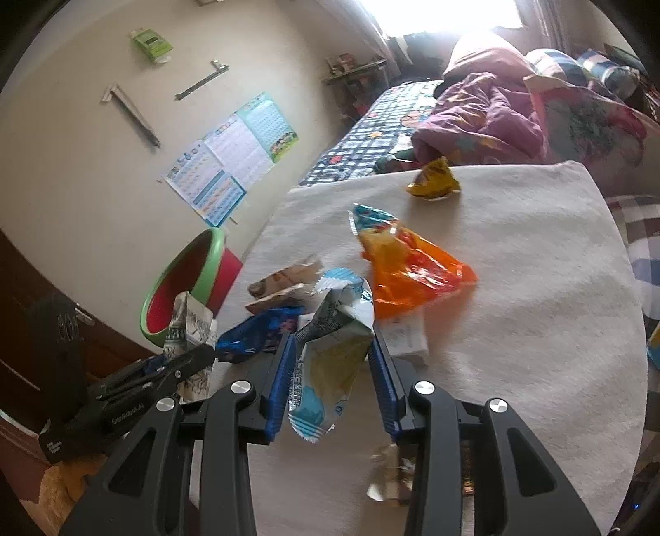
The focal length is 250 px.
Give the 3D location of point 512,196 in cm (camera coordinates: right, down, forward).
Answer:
(22.2, -10.1, 24.1)

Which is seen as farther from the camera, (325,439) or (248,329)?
(248,329)

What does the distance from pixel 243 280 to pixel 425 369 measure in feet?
0.975

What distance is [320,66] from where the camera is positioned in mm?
2048

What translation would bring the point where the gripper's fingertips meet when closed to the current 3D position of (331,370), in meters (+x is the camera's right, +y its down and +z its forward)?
(-0.001, 0.004, -0.021)

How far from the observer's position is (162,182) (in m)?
1.274

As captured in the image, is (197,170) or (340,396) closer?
(340,396)

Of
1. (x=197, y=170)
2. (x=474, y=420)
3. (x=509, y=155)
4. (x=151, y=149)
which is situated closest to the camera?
(x=474, y=420)

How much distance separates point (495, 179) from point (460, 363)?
0.246 metres

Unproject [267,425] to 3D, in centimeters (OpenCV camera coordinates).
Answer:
(-1.9, 4.3, 6.4)

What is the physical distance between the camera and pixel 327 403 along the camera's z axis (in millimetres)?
105

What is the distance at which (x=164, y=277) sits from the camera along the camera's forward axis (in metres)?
0.469

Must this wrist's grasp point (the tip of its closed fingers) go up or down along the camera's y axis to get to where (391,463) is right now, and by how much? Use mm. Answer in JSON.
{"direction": "down", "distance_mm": 94}

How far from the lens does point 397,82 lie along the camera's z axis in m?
1.876

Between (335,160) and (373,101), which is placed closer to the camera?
(335,160)

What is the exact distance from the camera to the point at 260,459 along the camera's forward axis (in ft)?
0.661

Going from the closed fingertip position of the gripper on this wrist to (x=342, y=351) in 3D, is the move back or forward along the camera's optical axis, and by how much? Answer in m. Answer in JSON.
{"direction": "back", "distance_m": 0.021}

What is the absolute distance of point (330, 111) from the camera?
2.312 meters

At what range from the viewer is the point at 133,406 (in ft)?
0.335

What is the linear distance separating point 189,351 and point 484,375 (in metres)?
0.233

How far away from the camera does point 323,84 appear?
7.034ft

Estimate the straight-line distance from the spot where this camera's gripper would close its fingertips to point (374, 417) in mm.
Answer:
104

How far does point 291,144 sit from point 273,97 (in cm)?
47.8

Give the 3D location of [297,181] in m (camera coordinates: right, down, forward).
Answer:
(-0.306, -0.876, 2.170)

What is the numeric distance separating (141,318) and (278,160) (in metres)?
1.923

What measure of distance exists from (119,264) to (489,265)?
172.2 cm

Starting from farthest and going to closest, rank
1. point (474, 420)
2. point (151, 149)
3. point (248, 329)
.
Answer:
point (151, 149) → point (248, 329) → point (474, 420)
